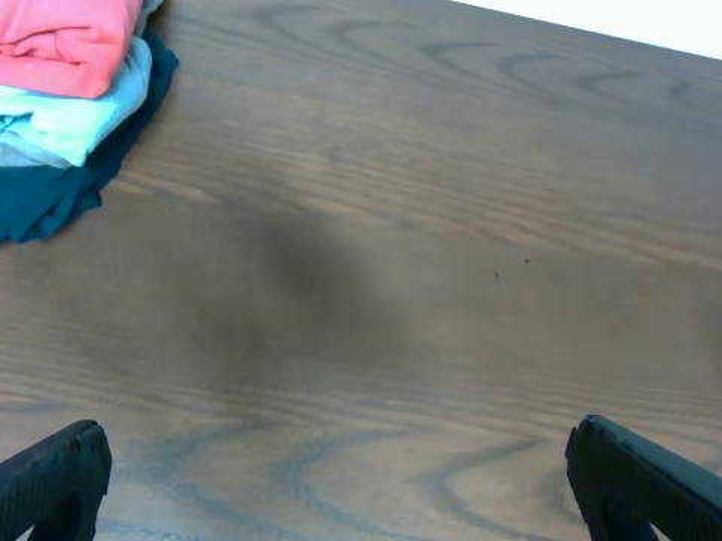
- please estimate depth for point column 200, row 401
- 13.9 in
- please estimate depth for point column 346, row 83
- 20.4 in
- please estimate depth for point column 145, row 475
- 12.8 in
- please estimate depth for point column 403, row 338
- 16.1 in
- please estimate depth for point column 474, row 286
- 17.6 in
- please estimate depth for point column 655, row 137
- 23.2 in
